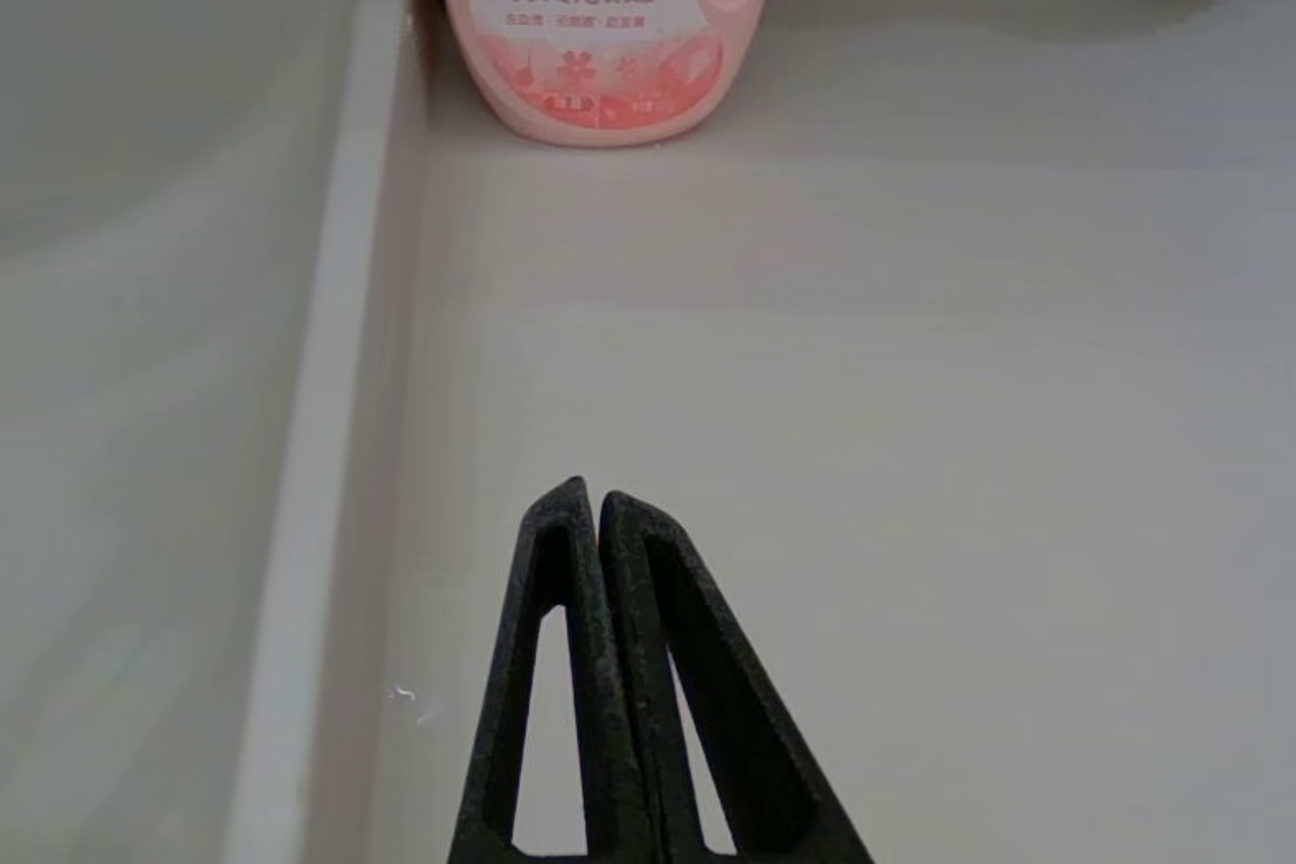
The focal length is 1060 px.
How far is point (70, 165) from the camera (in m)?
0.40
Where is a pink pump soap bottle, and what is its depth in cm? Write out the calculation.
Pixel: (607, 51)
Opposite edges: (467, 59), (742, 59)
Span in pixels = 742 - 467 = 275 px
Real span ≈ 9.4 cm
Distance = focal length * real span / span in pixels = 1060 * 9.4 / 275 = 36.2 cm
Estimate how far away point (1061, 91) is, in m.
0.40
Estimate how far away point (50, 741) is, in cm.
31.2
